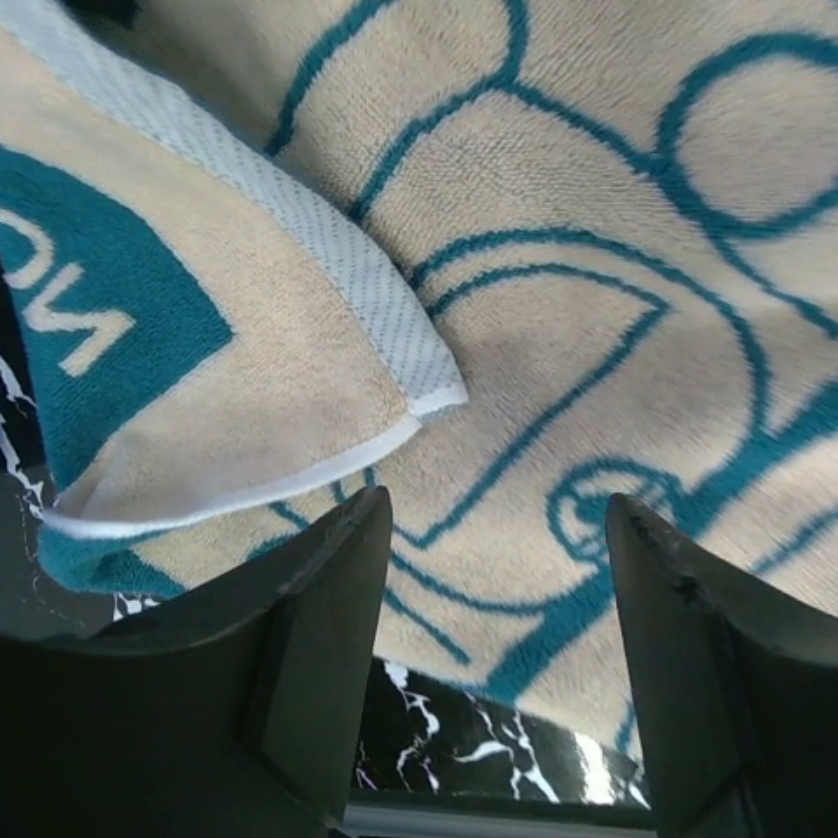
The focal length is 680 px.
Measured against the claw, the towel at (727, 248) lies right.
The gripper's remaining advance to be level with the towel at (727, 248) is 0.056 metres.
